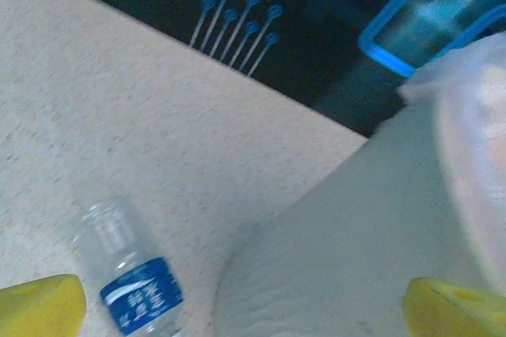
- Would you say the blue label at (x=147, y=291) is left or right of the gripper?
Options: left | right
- left
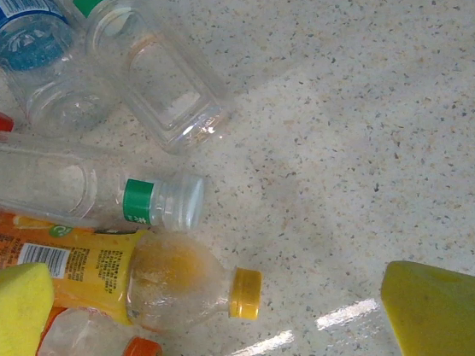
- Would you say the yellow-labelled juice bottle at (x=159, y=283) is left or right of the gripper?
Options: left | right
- left
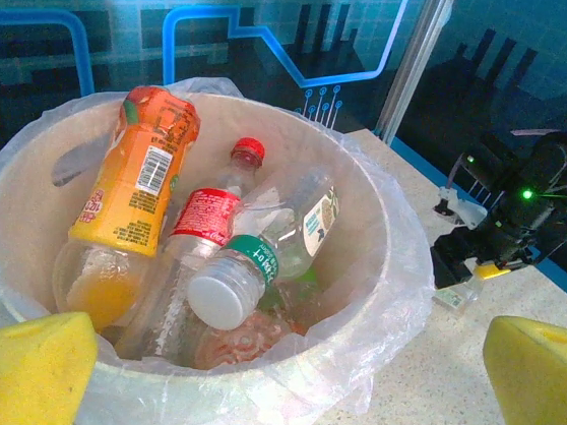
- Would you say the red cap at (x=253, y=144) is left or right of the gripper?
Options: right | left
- left
